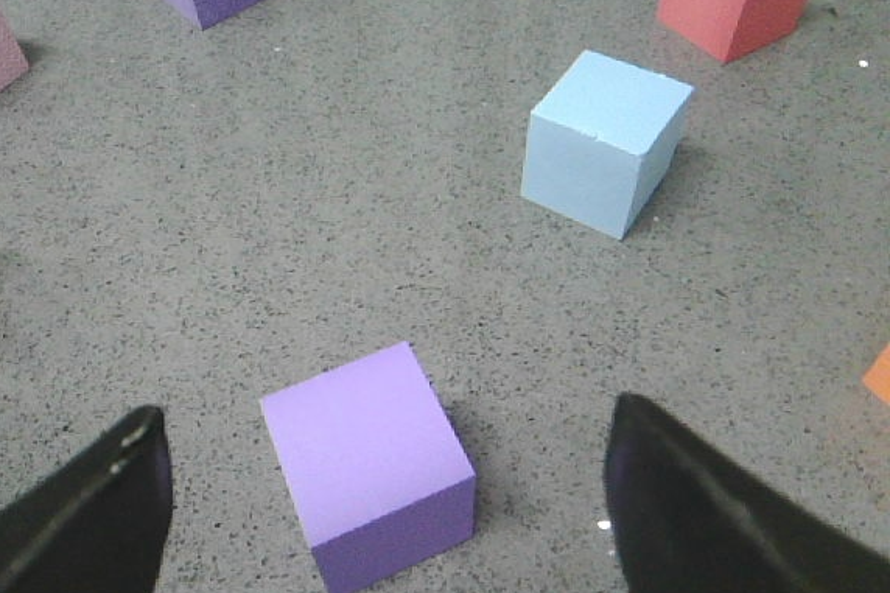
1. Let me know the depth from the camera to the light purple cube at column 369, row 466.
26.7 centimeters
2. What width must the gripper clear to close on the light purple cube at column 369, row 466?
6.1 centimeters
